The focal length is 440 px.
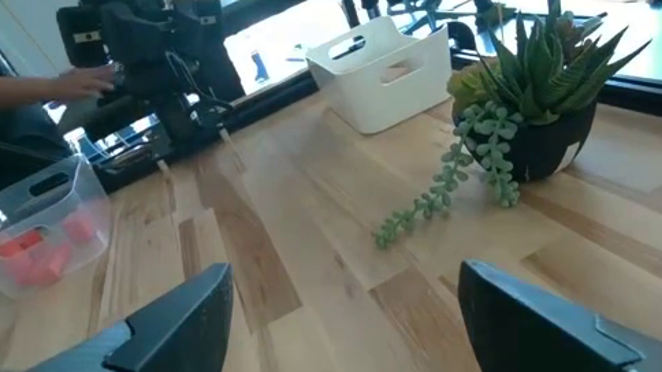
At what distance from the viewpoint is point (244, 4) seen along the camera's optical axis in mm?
1040

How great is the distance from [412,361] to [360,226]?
5.78 inches

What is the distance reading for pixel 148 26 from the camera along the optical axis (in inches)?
18.42

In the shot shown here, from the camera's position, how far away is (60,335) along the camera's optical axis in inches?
15.59

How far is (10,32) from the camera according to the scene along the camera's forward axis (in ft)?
8.56

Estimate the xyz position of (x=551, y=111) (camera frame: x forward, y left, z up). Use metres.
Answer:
(0.307, -0.148, 0.050)

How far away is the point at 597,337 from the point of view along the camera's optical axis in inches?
2.69

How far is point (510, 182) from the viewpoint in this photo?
0.33 meters

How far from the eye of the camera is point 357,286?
12.75 inches

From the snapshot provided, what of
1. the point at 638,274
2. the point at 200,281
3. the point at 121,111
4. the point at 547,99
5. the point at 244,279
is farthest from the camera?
the point at 121,111

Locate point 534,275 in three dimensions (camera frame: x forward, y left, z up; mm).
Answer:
(281, -127, -56)

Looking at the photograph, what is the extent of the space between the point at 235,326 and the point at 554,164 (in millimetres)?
270

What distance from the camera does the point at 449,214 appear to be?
0.36 meters

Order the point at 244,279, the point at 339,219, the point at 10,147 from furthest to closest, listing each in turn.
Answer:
the point at 10,147, the point at 339,219, the point at 244,279

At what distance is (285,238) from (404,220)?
116 millimetres

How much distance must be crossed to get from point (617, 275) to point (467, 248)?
0.298ft

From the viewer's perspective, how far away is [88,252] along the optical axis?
50.0cm

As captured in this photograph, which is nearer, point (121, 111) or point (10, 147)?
point (10, 147)

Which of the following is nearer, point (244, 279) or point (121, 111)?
point (244, 279)

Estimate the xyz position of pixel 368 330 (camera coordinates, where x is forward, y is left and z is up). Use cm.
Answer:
(28.6, -2.4, -9.4)

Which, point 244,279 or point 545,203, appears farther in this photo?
point 244,279

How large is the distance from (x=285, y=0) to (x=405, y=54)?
69.9 cm

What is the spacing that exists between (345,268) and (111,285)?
0.857 ft
